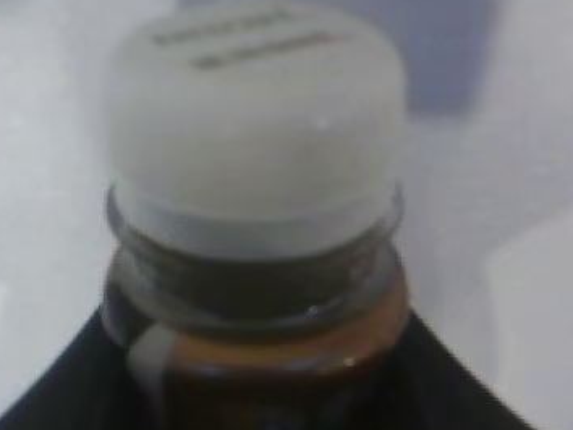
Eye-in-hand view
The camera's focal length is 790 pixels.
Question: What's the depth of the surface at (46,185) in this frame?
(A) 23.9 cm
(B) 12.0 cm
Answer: (B) 12.0 cm

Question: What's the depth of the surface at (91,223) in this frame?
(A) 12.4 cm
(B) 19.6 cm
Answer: (A) 12.4 cm

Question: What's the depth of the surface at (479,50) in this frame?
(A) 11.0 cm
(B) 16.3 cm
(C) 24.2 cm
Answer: (A) 11.0 cm

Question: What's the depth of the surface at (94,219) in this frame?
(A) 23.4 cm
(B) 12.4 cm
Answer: (B) 12.4 cm

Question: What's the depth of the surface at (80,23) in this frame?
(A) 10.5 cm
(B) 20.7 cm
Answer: (A) 10.5 cm

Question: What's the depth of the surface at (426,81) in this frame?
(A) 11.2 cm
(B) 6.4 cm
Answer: (A) 11.2 cm

